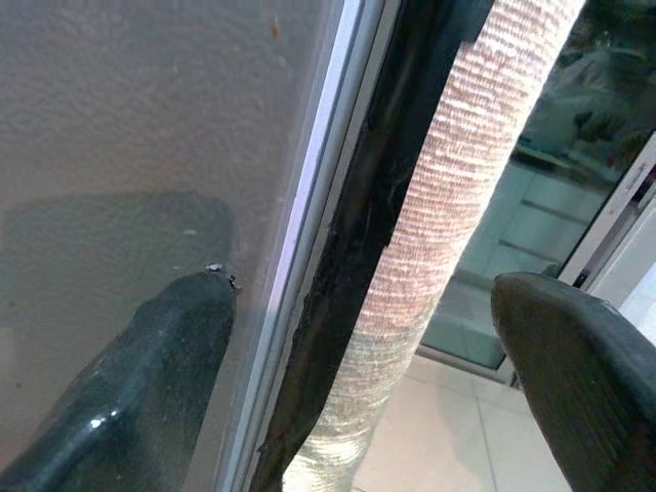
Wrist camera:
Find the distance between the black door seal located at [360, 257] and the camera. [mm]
approx. 93 millimetres
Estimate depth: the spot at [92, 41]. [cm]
approx. 8.5 centimetres
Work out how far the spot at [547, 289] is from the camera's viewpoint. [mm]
approx. 85 millimetres
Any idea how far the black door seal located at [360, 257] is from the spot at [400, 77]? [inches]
approx. 1.5 inches
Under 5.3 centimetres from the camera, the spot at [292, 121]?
no
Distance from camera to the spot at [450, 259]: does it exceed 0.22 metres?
no
